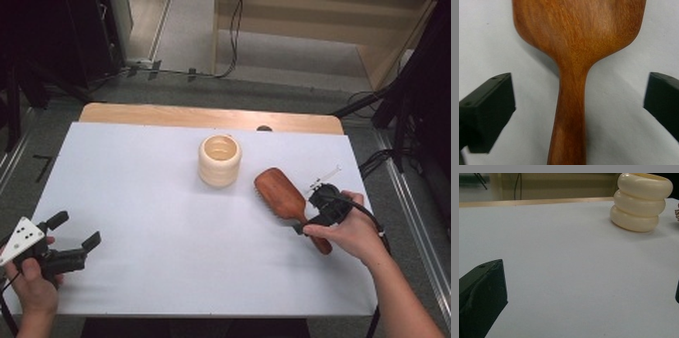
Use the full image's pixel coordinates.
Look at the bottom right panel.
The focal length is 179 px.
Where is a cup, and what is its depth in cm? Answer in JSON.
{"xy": [641, 201], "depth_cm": 32.5}
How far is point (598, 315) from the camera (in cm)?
18.0
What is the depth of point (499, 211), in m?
0.37
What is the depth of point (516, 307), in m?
0.18
